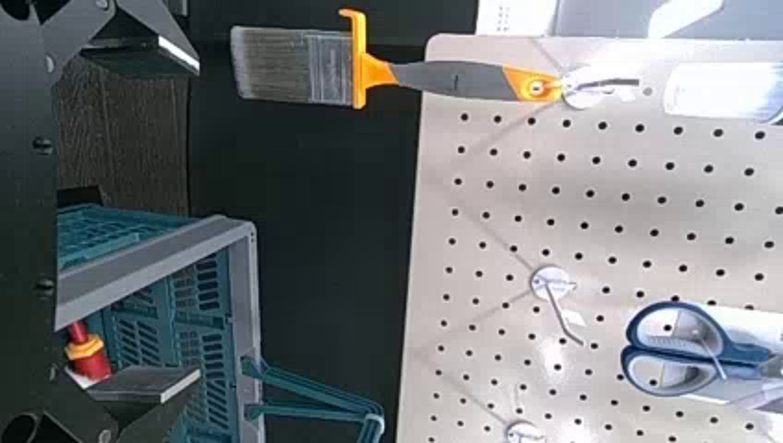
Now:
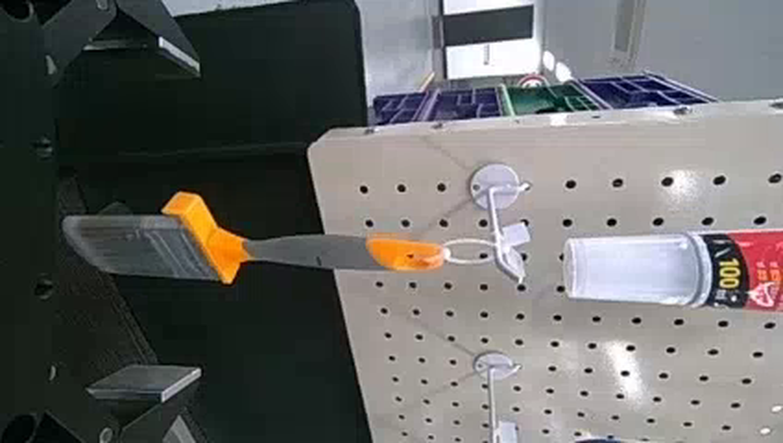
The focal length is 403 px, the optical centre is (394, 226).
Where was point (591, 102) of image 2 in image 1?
hidden
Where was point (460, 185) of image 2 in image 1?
hidden
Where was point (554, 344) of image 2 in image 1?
[612, 260]
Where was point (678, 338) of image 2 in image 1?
[727, 260]
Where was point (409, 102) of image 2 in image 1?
hidden
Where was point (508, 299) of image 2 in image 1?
[576, 206]
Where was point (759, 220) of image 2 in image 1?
out of view
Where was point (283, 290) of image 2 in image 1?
[355, 193]
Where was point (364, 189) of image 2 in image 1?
hidden
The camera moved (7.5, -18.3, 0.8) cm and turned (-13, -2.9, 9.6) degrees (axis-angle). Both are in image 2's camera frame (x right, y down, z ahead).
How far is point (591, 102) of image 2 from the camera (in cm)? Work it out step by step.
Same point in image 1: hidden, so can't triangulate
Depth by eye ≈ 48.6 cm
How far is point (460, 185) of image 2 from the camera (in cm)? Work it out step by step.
Same point in image 1: hidden, so can't triangulate
Depth by eye ≈ 28.3 cm
